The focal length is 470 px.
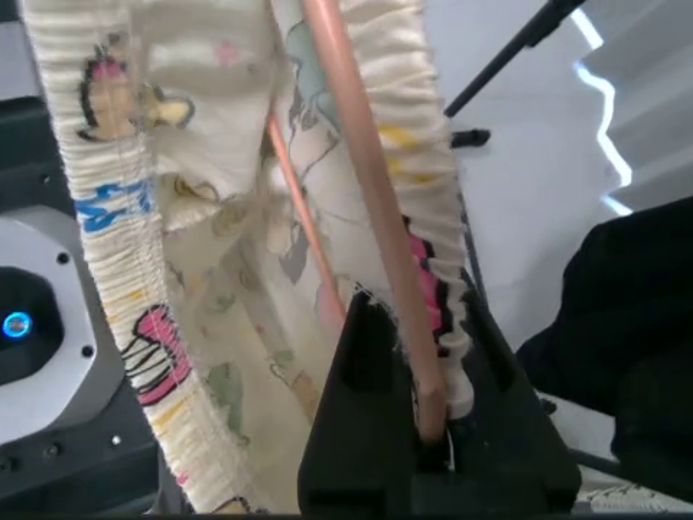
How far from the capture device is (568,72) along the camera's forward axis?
1300 millimetres

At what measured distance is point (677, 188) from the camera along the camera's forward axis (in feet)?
3.65

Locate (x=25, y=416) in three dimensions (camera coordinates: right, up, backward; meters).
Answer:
(-0.191, -0.094, -0.283)

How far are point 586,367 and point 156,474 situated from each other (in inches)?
21.43

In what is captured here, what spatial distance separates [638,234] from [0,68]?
0.79 m

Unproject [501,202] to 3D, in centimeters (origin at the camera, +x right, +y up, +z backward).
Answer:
(41.3, 15.2, -121.0)

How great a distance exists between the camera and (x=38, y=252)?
29.4cm

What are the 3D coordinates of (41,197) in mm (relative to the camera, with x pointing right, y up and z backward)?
(-200, 41, -312)

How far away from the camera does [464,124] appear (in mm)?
1218

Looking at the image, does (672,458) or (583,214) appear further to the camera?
(583,214)

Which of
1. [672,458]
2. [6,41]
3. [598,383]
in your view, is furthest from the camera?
[598,383]

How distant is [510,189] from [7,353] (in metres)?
1.16

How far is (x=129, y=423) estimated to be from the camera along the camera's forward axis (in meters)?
0.30

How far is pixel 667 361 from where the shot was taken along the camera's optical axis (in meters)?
0.46

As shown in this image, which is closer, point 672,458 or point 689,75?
point 672,458

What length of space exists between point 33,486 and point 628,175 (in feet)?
4.69

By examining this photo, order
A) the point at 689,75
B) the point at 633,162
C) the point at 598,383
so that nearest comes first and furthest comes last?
the point at 598,383 < the point at 689,75 < the point at 633,162

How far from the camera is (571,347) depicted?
25.90 inches

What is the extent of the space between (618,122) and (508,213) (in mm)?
415

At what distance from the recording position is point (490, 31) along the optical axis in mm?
1268

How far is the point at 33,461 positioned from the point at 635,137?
1.42 meters

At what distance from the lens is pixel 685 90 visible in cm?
105.8

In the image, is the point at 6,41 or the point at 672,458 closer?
the point at 6,41
